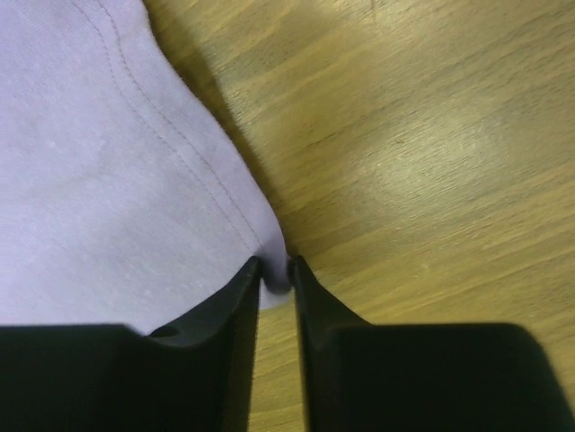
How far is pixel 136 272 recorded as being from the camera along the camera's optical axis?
158mm

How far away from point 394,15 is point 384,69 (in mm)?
16

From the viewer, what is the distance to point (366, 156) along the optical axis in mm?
131

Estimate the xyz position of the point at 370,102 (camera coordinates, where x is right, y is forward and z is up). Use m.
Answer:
(0.028, 0.124, 0.041)

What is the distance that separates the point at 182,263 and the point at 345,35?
11.0cm

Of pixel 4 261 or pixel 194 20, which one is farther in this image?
pixel 4 261

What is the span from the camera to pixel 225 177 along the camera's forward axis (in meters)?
0.136

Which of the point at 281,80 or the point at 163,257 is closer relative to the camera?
the point at 281,80

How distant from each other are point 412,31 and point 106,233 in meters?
0.141

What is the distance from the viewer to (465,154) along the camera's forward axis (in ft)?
0.421

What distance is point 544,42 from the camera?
0.113 metres

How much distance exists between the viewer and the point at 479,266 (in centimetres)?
14.6

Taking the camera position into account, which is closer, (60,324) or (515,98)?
(515,98)

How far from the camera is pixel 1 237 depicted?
0.155 m

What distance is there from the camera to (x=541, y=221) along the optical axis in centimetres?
13.7

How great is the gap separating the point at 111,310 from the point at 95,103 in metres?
0.096

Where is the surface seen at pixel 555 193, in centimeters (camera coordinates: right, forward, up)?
(10.0, 13.2, 0.9)

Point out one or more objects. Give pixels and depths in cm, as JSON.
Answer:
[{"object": "lavender t-shirt", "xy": [90, 180], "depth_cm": 13.9}]
